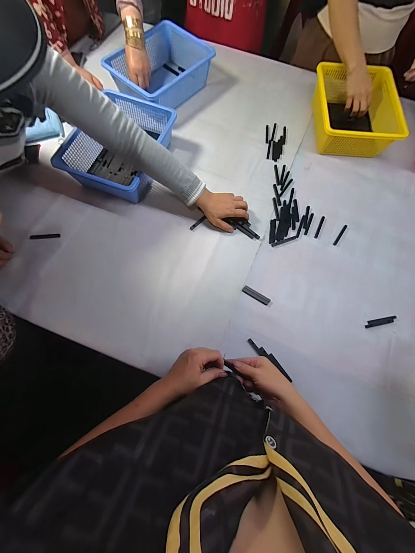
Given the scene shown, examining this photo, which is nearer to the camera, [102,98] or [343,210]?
[102,98]

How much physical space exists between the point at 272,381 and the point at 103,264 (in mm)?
498

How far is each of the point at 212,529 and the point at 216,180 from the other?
2.369 ft

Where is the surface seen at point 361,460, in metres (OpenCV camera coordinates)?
(0.346, 0.413, 0.490)

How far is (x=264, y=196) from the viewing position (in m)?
0.674

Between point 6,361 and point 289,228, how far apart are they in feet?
2.593

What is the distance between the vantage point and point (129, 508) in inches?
6.90

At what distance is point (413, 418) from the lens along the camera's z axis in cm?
51.3

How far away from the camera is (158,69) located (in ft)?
2.813

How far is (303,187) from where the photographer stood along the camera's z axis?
693 mm

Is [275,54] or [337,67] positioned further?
[275,54]

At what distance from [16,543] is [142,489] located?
0.272 ft

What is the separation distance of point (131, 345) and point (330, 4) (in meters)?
1.132

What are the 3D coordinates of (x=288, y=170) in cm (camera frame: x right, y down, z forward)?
(26.1, -34.3, 70.6)

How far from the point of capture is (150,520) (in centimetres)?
17.1

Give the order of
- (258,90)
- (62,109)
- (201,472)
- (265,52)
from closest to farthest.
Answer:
(201,472) → (62,109) → (258,90) → (265,52)

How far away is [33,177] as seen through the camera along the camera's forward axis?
0.688m

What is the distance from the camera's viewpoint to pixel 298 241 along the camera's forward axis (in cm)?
63.4

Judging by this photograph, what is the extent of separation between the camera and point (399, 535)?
7.13 inches

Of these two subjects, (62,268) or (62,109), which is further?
(62,268)

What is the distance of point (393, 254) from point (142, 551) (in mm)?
796

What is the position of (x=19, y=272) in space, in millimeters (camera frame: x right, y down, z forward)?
(-503, -11, 585)

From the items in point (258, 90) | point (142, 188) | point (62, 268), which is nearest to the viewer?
point (62, 268)
